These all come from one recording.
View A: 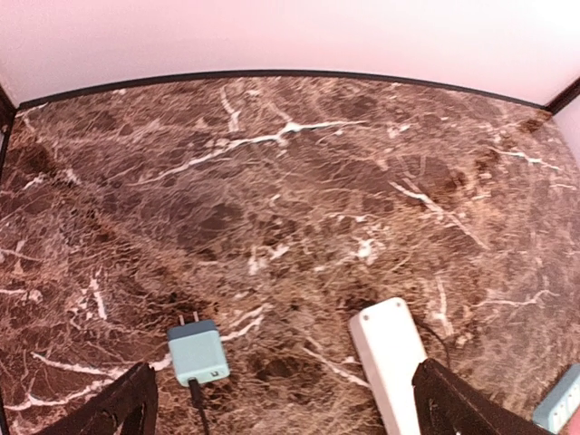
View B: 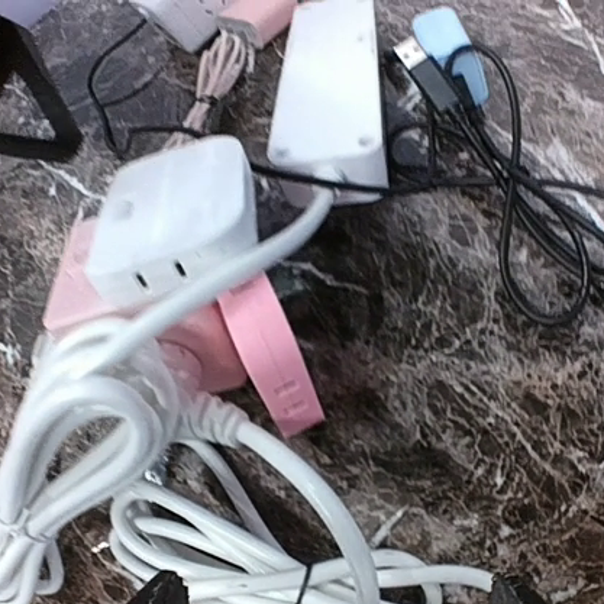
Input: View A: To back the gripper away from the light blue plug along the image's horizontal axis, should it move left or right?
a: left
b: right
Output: b: right
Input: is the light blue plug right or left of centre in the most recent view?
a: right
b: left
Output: a: right
